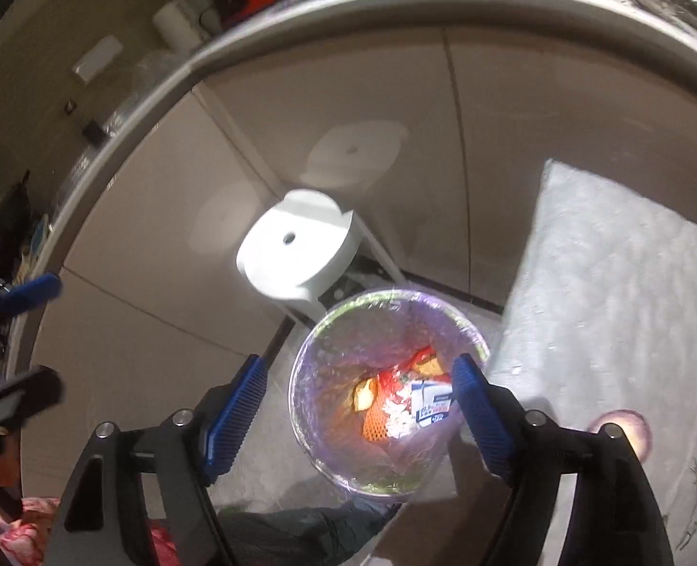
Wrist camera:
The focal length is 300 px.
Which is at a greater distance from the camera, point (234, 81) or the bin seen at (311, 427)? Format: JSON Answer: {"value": "point (234, 81)"}
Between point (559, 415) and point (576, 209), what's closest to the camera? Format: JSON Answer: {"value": "point (559, 415)"}
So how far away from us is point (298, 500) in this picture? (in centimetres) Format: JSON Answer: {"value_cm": 79.4}
